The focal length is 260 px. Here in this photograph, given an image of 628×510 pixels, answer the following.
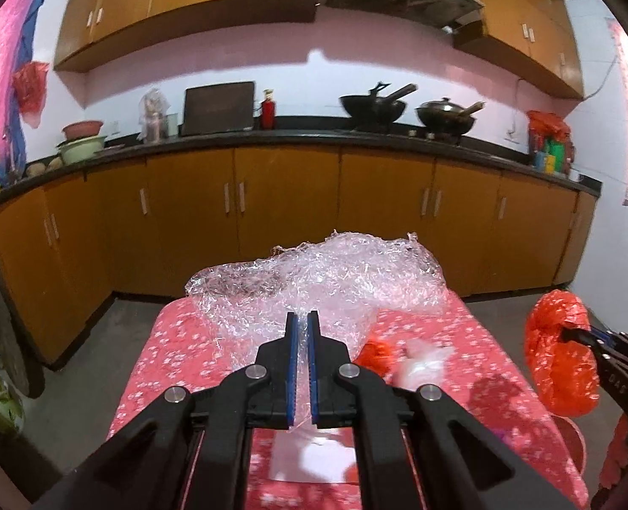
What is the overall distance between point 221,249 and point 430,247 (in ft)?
2.847

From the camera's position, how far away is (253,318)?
125 millimetres

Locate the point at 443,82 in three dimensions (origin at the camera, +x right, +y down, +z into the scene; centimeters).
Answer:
(80.0, -104.8, 119.2)

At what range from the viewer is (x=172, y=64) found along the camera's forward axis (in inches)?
42.21

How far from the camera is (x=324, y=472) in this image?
7.31 inches

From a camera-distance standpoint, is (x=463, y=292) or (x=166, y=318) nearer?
(x=166, y=318)

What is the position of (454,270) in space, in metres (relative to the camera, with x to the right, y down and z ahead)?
(0.663, 0.071, 1.108)

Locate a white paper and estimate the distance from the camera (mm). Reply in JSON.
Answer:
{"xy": [316, 458], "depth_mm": 200}

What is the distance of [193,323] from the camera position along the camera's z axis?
0.364 m

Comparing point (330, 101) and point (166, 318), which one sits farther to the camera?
point (330, 101)

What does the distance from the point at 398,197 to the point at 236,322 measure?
933 mm

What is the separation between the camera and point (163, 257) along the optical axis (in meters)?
1.001

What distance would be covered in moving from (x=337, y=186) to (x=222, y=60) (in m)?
1.051

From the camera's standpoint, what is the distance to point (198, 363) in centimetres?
30.1

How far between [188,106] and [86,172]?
2.184ft

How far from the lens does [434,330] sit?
1.218ft

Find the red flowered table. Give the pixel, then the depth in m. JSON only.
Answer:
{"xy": [186, 352], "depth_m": 0.314}

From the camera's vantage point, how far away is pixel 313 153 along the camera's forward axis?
2.824 ft

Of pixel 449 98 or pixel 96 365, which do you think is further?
pixel 449 98
